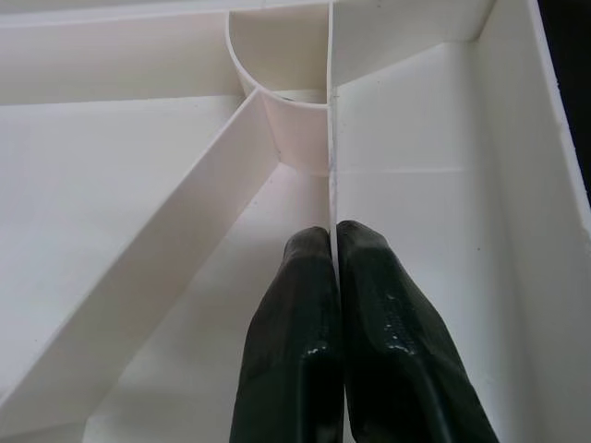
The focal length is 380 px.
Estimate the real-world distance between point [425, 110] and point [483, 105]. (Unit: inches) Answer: approx. 0.9 inches
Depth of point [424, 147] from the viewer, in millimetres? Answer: approx. 147 millimetres
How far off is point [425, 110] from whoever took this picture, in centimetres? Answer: approx. 15.4 centimetres
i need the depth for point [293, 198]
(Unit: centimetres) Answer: approx. 14.4 centimetres
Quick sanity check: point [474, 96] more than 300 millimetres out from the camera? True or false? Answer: false
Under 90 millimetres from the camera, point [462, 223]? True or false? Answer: false
